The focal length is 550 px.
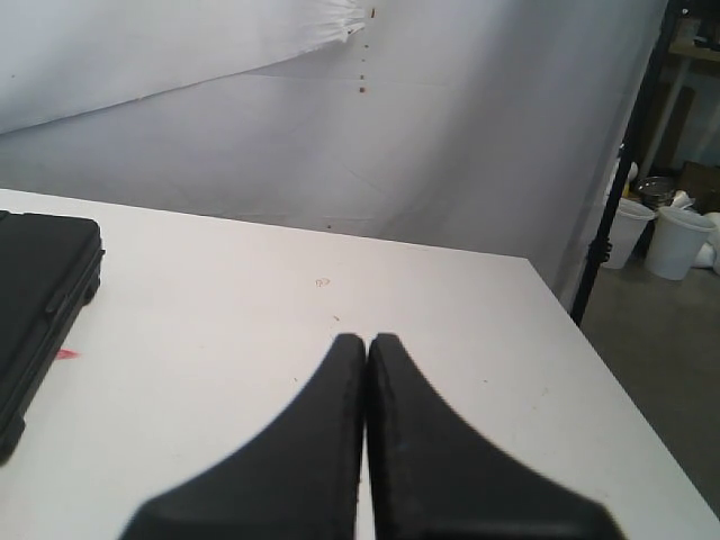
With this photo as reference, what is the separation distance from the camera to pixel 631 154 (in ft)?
3.180

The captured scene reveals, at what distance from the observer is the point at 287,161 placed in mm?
967

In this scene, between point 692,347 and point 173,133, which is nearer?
point 173,133

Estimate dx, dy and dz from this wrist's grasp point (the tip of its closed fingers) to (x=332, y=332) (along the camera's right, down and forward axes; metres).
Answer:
(-0.026, 0.045, 0.394)

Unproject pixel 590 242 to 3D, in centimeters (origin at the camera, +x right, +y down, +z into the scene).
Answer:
(44.6, -1.1, 107.8)

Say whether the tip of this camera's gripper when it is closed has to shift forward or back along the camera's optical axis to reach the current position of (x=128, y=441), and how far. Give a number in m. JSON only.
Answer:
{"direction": "forward", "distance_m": 0.240}

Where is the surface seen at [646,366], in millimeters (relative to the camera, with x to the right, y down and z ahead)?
(993, 409, 1937)

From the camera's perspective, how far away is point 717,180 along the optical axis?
344.1 cm

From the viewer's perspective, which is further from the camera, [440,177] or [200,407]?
[440,177]

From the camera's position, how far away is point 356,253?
0.678 metres

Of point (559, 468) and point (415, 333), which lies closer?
point (559, 468)

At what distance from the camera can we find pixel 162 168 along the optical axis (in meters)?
0.954

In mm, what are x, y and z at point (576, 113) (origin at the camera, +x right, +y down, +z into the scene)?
(378, -234, 970)

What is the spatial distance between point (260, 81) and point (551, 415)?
684 mm

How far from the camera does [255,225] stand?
70.0 cm

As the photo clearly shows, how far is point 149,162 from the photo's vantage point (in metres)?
0.948

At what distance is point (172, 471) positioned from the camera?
34.4 cm

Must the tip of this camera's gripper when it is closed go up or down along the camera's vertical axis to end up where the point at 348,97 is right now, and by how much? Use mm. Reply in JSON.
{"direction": "up", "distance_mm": 287}

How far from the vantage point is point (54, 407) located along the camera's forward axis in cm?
37.4

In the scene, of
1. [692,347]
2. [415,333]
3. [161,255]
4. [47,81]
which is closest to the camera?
[415,333]

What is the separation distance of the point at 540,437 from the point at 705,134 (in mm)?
3830

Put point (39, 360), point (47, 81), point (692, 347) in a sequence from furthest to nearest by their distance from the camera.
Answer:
point (692, 347)
point (47, 81)
point (39, 360)

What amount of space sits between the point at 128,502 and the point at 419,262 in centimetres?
44.0

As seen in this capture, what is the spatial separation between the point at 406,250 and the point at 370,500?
0.399m

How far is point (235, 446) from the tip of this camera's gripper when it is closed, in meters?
0.283

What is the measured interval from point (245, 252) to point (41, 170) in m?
0.528

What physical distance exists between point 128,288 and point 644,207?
2801 mm
